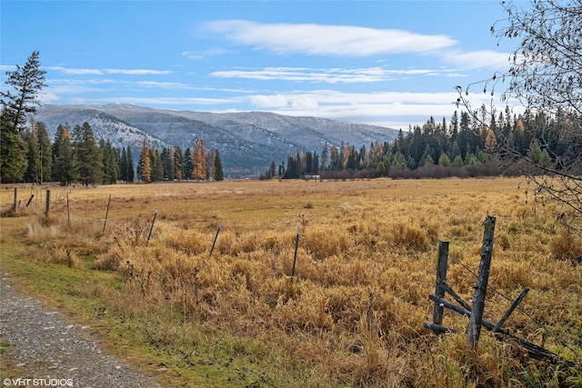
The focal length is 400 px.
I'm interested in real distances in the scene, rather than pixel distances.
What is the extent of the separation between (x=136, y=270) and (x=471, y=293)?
358 inches

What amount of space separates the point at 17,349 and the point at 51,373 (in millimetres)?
1211

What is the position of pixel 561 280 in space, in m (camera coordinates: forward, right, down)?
(9.77, 6.69, 2.14)

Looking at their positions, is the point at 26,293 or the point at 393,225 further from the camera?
the point at 393,225

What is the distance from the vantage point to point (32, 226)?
17906 mm

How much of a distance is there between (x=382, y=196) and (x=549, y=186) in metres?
34.3

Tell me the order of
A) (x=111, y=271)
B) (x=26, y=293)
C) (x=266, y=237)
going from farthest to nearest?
(x=266, y=237) > (x=111, y=271) > (x=26, y=293)

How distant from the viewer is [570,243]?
470 inches

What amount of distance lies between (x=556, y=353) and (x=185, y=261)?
31.0ft

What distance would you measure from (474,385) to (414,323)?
2.61 metres

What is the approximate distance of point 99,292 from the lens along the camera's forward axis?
9.36m

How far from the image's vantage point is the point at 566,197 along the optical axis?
17.9ft

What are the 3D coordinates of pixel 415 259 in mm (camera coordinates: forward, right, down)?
(12547, 3941, 2079)

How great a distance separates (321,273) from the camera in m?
11.0

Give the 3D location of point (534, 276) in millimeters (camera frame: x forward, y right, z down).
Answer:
(10008, 6160, 2096)

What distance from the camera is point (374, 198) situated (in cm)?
3706

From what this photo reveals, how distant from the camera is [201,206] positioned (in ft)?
115

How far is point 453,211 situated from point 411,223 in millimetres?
6372

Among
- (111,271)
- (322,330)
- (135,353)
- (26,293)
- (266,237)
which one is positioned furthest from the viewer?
(266,237)

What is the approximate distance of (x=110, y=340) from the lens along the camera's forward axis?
21.5 feet

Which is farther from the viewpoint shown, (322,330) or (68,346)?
(322,330)

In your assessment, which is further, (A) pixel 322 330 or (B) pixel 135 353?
(A) pixel 322 330

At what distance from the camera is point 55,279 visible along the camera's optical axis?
10719mm
